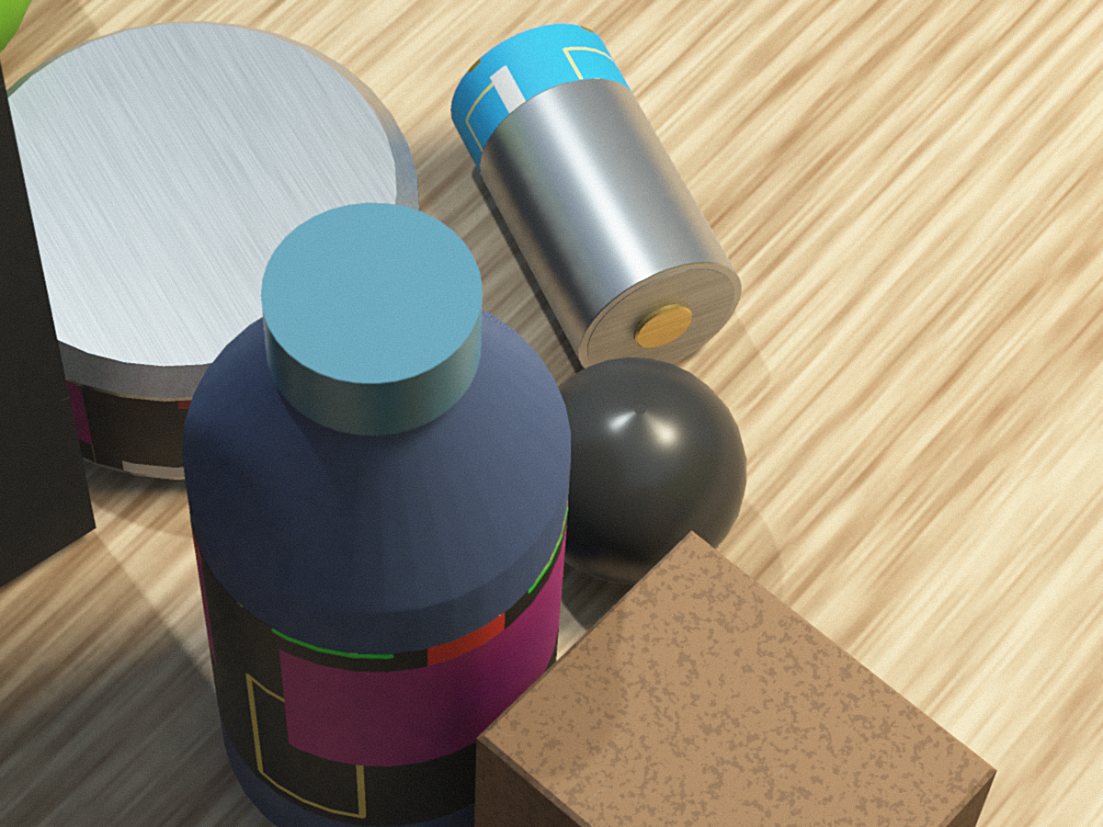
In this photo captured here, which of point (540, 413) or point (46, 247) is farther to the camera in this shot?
point (46, 247)

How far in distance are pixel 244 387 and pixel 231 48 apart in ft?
0.457

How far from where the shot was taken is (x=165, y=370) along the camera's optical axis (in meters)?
0.480

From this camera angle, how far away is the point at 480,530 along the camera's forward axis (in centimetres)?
39.5

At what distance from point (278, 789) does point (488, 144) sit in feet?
0.441

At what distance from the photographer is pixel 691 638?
1.400 ft

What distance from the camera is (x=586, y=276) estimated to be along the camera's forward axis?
1.646 ft

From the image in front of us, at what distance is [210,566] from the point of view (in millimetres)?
411

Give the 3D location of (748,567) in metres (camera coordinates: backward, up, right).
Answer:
(-0.502, -0.028, 0.036)

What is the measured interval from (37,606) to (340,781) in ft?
0.262

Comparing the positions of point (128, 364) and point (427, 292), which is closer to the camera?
point (427, 292)

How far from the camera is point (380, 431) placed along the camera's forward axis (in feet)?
1.248

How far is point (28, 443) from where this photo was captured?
464 millimetres

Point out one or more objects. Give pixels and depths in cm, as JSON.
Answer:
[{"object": "can", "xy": [181, 206], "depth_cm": 49.8}, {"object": "bottle", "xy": [374, 524], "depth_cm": 38.9}]

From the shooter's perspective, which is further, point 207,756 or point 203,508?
point 207,756

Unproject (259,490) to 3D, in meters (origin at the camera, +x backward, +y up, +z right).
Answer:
(-0.393, -0.011, -0.041)

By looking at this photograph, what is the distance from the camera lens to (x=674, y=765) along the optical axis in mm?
415

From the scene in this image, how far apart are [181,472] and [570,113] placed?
97mm
